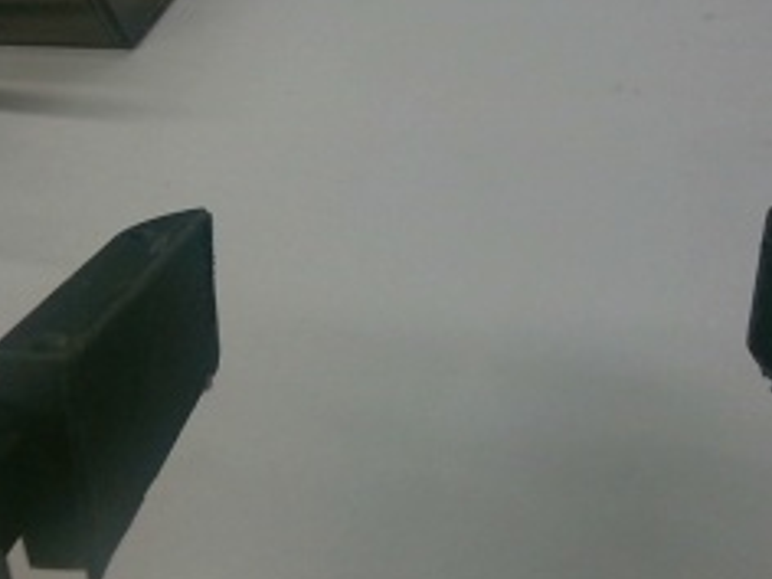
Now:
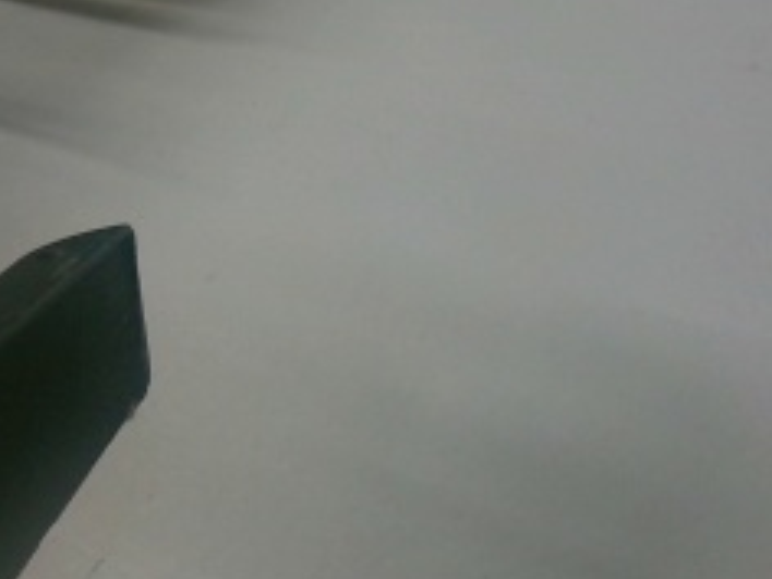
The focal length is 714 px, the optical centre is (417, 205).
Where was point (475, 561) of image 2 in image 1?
out of view
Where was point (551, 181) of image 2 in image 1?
[438, 221]
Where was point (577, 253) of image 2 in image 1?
[468, 291]
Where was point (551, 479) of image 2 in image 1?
[459, 527]
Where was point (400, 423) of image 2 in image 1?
[305, 491]
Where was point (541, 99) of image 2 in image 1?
[423, 140]
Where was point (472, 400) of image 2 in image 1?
[376, 456]
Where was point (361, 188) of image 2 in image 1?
[251, 251]
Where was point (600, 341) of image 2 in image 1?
[497, 378]
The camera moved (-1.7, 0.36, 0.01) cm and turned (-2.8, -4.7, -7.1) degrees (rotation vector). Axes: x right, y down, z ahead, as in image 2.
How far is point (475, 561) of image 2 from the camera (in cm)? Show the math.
Match in image 1: out of view, so can't triangulate
Depth by eye ≈ 15.9 cm
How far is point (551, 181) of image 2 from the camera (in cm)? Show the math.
Match in image 1: (438, 221)
Lens distortion: small
With the camera's turn undone = (438, 221) rotated by (2.8, 4.7, 7.1) degrees = (497, 192)
Disparity in x = 497 - 551 = -54 px
Pixels from centre = 497 - 417 = 80 px
Depth = (focal length * move right - pixels from centre * move ahead) / disparity = (714 * (-1.7) - 80 * 0.01) / (-54) = (-1213.8 - 0.8) / (-54) = -1214.6 / (-54) = 22.5 cm
